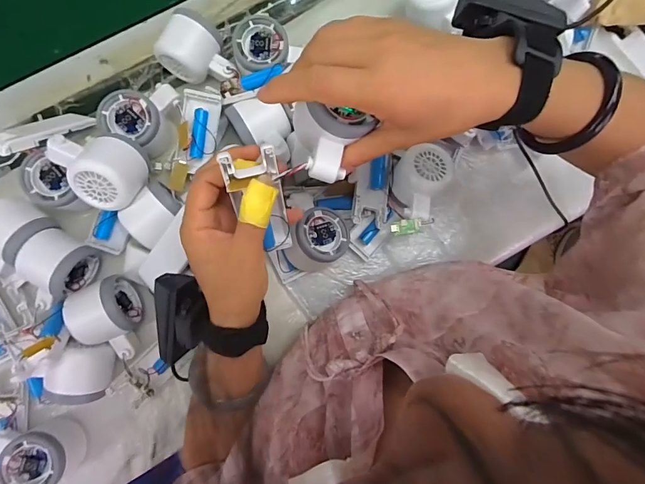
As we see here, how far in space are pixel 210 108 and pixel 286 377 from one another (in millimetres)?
288

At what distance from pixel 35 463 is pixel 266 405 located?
23.8 cm

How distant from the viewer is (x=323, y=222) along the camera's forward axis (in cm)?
39.8

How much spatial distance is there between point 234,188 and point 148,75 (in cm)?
27.2

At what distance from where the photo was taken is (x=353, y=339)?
1.145 ft

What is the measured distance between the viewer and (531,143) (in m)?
0.30

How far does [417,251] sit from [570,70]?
0.23m

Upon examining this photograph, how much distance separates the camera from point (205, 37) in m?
0.40

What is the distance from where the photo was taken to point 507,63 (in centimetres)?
23.5

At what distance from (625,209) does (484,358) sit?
0.499 ft

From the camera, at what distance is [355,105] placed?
22.7cm

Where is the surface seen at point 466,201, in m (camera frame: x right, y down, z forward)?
(0.170, -0.048, 0.455)

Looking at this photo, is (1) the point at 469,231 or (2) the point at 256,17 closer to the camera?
(2) the point at 256,17

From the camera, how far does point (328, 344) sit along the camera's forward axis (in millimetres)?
352

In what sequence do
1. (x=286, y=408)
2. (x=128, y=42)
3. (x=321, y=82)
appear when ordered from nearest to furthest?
(x=321, y=82) < (x=286, y=408) < (x=128, y=42)

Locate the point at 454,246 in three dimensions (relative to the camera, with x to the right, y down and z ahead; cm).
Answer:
(15.6, 0.5, 45.5)

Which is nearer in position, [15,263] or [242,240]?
[242,240]

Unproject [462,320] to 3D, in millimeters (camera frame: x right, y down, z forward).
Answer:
(111, 62, 306)

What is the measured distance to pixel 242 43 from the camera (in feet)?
1.30

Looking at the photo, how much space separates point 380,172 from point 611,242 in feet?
0.72

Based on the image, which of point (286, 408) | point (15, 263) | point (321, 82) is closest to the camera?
point (321, 82)

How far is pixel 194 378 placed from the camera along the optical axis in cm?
34.7

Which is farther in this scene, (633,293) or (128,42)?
(128,42)
